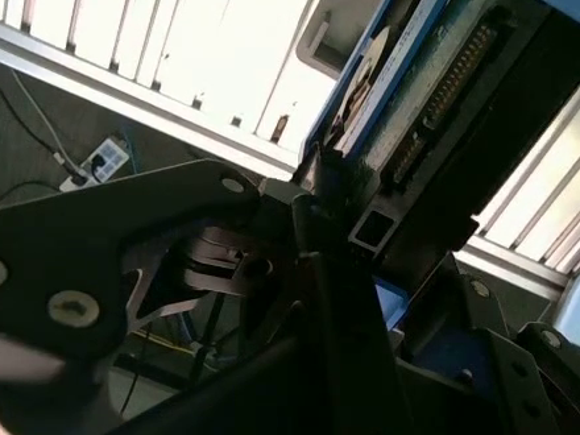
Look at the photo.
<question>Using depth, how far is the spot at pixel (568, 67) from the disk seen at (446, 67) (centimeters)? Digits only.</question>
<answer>2.3</answer>
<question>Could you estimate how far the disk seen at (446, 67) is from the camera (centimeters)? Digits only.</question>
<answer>10.6</answer>
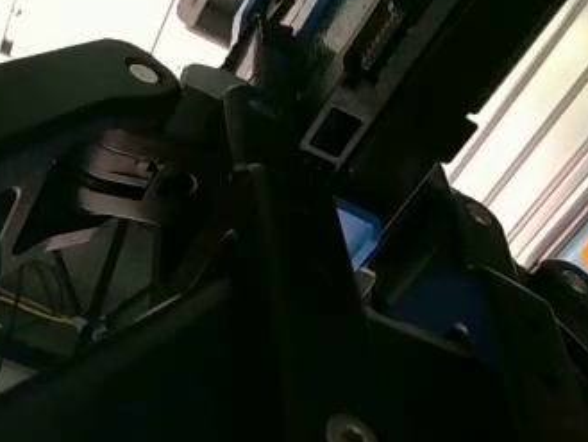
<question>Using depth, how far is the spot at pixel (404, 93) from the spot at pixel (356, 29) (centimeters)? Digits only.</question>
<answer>1.4</answer>
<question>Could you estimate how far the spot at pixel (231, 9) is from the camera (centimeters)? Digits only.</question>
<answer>48.3</answer>
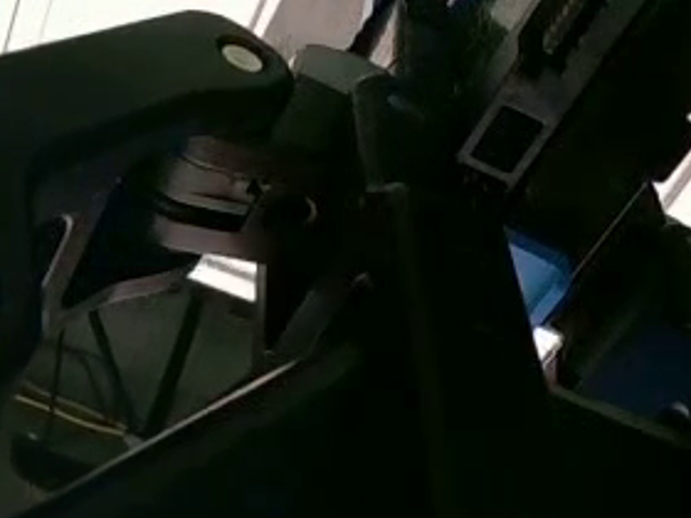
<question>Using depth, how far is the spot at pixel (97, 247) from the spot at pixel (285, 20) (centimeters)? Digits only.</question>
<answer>42.9</answer>
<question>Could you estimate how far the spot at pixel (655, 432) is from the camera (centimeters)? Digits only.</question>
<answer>9.1</answer>
